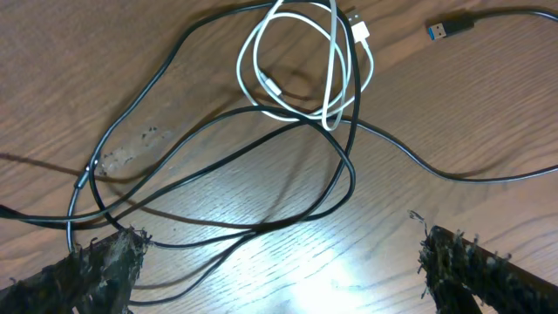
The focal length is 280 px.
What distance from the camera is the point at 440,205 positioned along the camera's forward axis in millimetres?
302

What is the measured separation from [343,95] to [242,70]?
9.5 cm

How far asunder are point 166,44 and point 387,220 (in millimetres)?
278

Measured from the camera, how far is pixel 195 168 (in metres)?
0.274

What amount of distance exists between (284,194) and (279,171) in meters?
0.026

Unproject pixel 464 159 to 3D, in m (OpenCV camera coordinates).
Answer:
(0.194, 0.004, 0.290)

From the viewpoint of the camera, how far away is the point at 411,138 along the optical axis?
280 millimetres

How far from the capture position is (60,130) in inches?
10.10

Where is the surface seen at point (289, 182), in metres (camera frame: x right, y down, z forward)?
(0.013, 0.027, 0.284)

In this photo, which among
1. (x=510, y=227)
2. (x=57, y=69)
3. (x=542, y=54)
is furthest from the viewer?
(x=510, y=227)

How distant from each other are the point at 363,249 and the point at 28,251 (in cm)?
34.7

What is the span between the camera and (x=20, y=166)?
0.262 m

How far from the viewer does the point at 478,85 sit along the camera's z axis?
271mm

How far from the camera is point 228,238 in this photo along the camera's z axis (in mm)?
295

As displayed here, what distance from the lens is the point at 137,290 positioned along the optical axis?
0.303m

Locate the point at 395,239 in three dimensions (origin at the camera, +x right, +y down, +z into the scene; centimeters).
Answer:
(13.1, 9.2, 30.9)

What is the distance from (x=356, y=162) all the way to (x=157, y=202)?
0.662 feet

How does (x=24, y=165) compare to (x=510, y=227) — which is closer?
(x=24, y=165)

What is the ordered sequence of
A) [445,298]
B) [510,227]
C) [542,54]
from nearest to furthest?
[445,298]
[542,54]
[510,227]

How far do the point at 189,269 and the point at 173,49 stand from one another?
221mm

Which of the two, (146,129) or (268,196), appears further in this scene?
(268,196)

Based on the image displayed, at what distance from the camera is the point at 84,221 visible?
0.918ft

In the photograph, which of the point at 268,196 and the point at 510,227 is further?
the point at 510,227
